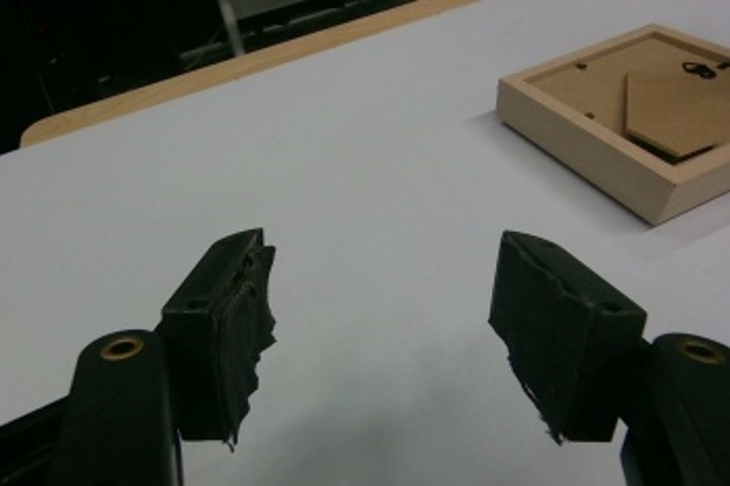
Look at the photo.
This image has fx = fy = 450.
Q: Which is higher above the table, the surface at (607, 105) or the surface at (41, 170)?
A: the surface at (607, 105)
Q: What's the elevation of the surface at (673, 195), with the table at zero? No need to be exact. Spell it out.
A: one inch
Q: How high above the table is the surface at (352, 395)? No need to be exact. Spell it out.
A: zero inches
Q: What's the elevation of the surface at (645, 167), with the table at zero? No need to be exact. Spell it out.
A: one inch
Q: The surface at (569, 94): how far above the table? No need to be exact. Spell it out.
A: one inch
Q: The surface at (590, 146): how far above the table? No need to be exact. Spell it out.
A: one inch
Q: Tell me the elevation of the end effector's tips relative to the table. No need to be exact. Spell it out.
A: three inches
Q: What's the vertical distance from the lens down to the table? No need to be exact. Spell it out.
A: seven inches
